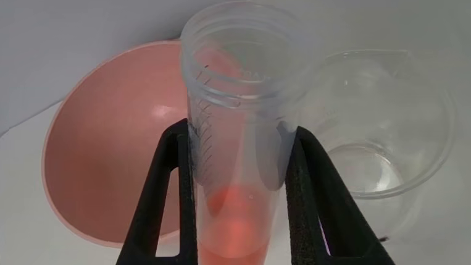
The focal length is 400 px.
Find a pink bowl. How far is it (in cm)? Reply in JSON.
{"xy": [125, 102], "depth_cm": 32.2}
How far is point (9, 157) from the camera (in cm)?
39.0
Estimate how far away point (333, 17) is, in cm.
34.8
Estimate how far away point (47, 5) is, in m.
0.312
